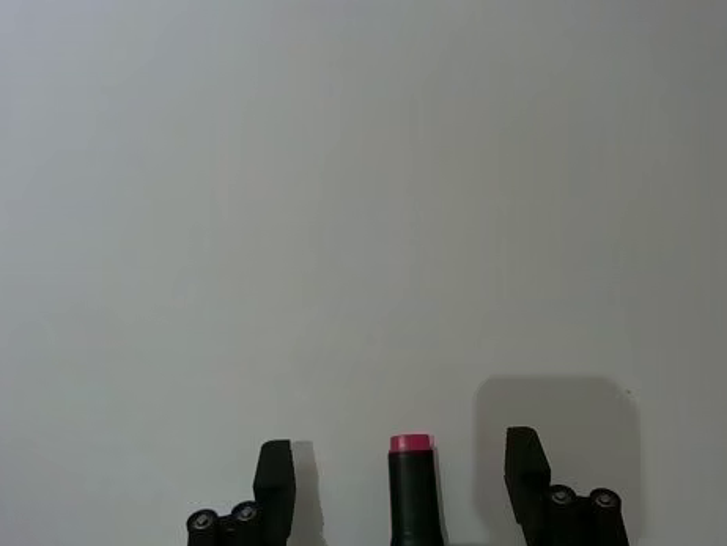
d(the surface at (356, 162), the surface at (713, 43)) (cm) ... 19.6
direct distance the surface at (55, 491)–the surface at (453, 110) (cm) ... 23.0
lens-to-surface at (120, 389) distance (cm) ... 24.8
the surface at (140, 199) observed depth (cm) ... 27.5
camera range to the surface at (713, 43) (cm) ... 30.6
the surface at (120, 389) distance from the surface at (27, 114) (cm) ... 13.8
